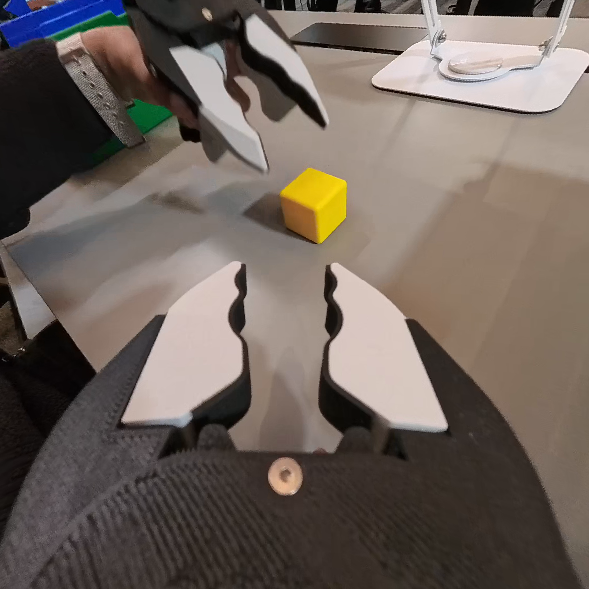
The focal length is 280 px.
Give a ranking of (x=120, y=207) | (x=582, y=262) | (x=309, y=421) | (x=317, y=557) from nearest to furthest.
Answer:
(x=317, y=557)
(x=309, y=421)
(x=582, y=262)
(x=120, y=207)

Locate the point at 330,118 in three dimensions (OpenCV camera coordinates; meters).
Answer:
(0.046, -0.231, 0.359)

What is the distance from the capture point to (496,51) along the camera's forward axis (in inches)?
15.18

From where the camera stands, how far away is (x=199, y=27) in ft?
0.59

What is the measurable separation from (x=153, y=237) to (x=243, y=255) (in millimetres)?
105

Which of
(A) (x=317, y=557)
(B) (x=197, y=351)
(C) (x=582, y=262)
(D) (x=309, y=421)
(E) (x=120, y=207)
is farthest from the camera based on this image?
(E) (x=120, y=207)

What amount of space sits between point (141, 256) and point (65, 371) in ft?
0.43

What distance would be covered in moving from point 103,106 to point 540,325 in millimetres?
382

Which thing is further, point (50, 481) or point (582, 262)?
point (582, 262)

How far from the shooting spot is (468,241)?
0.23 m

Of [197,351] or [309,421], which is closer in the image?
[197,351]

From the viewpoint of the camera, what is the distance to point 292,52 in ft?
0.68

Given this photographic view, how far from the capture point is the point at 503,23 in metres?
0.44

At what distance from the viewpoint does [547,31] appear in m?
0.40

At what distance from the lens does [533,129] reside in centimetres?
29.3

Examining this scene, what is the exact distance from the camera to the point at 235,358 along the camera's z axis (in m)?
0.08

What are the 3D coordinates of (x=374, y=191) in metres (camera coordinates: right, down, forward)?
(0.078, -0.103, 0.276)

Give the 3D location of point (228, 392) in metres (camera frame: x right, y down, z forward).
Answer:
(-0.017, 0.024, 0.070)

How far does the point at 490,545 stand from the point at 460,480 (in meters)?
0.01

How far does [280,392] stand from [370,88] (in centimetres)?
42.7

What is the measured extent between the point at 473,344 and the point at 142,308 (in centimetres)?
25.2

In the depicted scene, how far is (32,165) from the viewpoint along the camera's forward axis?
0.782ft

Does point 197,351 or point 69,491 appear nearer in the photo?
point 69,491
